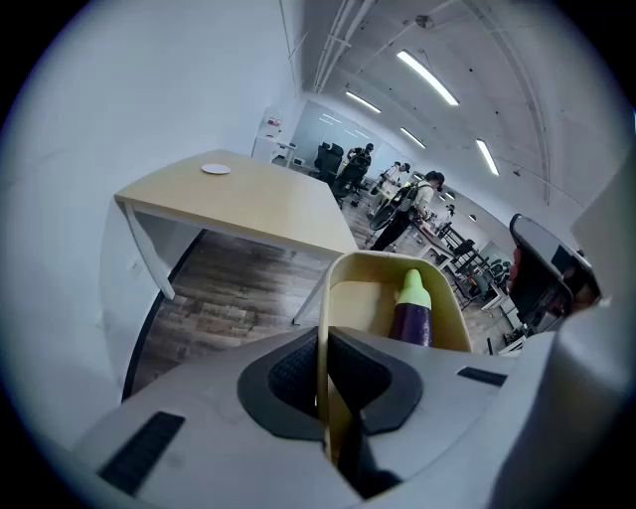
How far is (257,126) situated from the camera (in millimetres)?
1585

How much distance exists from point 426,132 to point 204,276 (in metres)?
6.618

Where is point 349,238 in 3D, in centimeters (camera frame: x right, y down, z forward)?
(13.2, -7.4, 66.2)

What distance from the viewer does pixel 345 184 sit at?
273.9 centimetres

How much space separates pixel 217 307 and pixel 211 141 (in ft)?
3.861

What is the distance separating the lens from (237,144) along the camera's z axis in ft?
4.086

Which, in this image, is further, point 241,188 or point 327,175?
point 327,175

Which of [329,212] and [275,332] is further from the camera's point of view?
[275,332]

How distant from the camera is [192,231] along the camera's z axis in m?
0.972

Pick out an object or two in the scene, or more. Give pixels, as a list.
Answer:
- yellow tub (343,266)
- eggplant (413,320)

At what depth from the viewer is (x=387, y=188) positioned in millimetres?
3402

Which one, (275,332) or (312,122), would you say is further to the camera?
(312,122)

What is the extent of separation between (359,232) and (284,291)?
1.949 metres

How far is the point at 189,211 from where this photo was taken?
376 millimetres

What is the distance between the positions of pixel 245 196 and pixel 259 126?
1940 mm

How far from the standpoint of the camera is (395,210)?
5.897ft

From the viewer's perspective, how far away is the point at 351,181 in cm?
276.3

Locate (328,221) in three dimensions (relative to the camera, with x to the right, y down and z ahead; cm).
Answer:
(4.1, -15.9, 70.4)
